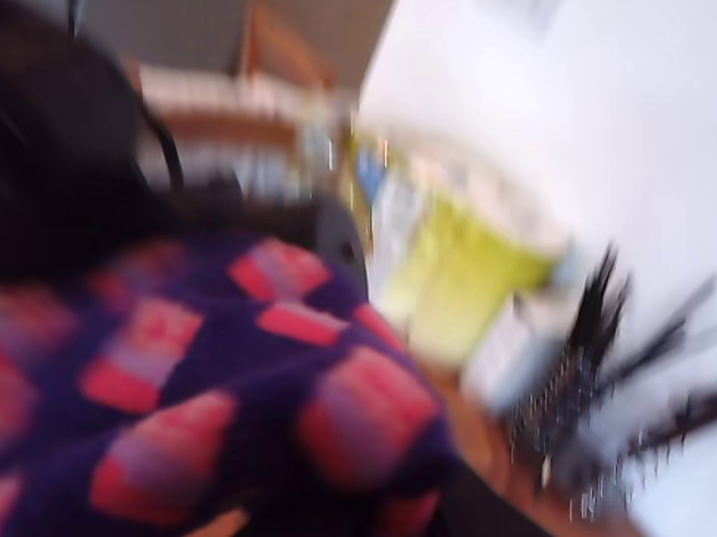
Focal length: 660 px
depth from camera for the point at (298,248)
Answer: Around 17.4 centimeters.
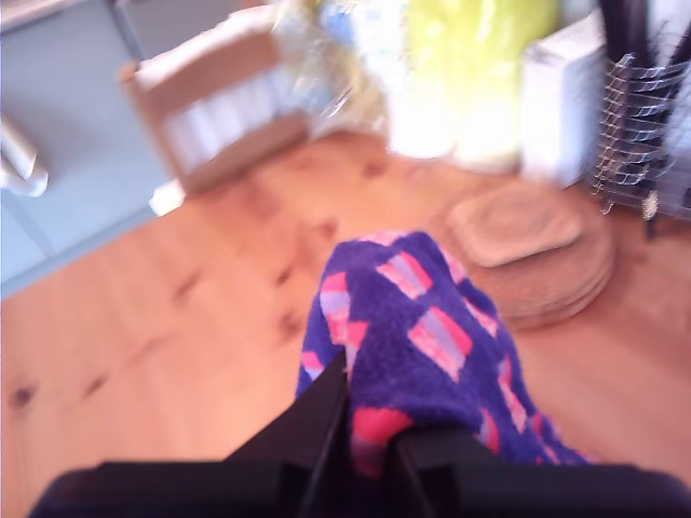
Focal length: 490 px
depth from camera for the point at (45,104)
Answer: Around 164.3 centimeters.
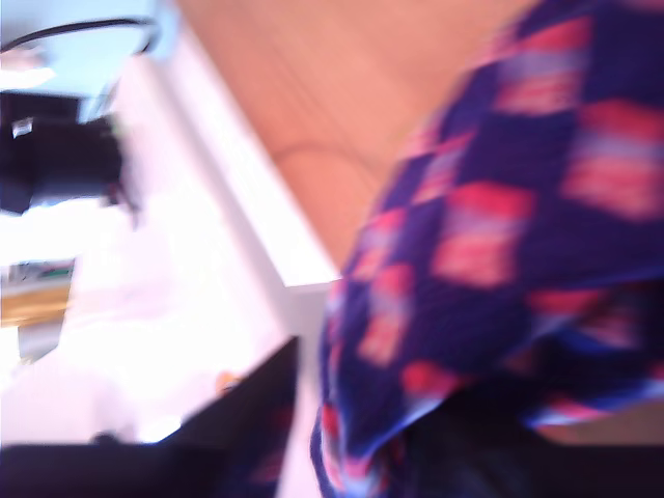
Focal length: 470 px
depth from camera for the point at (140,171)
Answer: Around 36.2 centimeters.
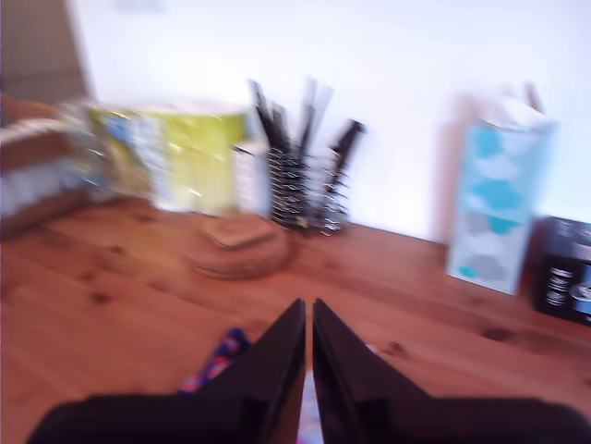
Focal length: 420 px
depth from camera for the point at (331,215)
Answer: Around 82.5 centimeters.
